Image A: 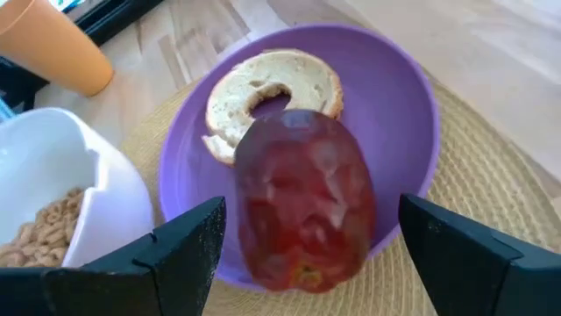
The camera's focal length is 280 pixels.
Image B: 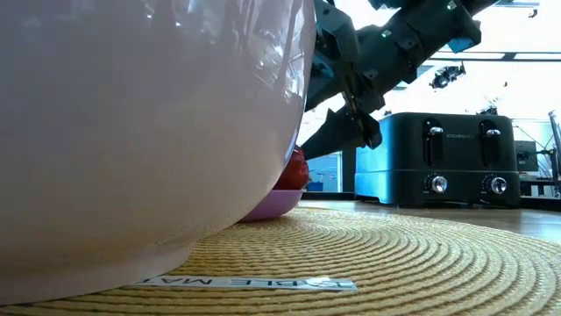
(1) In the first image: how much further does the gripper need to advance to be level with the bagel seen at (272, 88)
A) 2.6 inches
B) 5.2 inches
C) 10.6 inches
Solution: B)
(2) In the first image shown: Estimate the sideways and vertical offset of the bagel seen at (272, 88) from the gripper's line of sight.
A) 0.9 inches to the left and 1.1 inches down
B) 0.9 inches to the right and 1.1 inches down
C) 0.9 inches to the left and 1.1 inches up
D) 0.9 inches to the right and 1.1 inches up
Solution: C)
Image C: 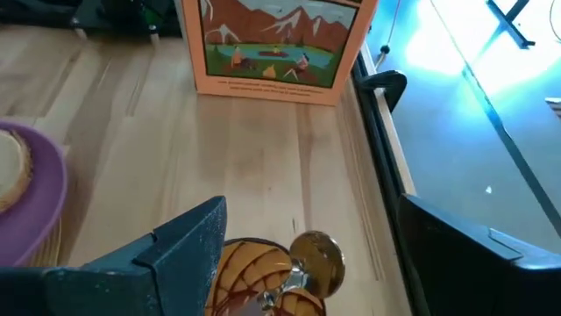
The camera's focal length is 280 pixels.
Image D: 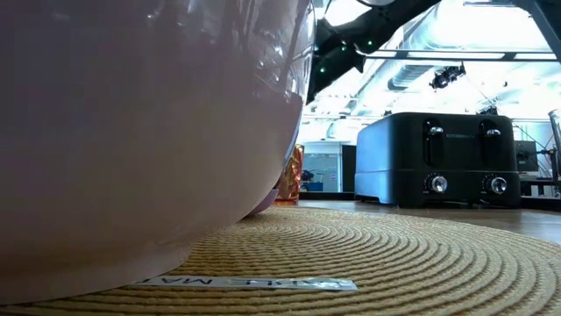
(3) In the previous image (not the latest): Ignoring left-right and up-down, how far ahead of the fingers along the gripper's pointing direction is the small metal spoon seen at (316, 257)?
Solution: 0.8 inches.
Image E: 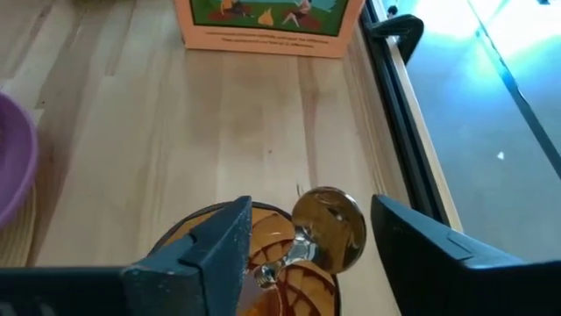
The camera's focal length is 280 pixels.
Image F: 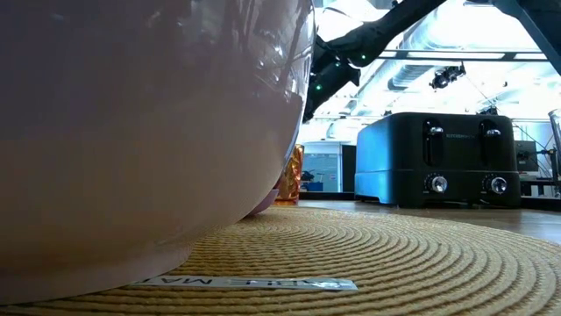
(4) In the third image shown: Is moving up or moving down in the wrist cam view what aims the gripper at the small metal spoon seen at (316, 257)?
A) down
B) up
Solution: A)
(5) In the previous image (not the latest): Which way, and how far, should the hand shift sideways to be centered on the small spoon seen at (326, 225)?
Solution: 0.2 inches to the right.
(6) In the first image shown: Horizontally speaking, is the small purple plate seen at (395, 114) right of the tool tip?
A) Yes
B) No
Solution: A)
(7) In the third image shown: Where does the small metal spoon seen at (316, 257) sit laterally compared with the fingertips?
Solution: 0.2 inches to the right.
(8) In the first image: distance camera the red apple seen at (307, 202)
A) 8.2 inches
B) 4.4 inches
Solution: B)
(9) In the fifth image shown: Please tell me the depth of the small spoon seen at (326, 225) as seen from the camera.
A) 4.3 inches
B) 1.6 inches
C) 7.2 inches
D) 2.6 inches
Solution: A)
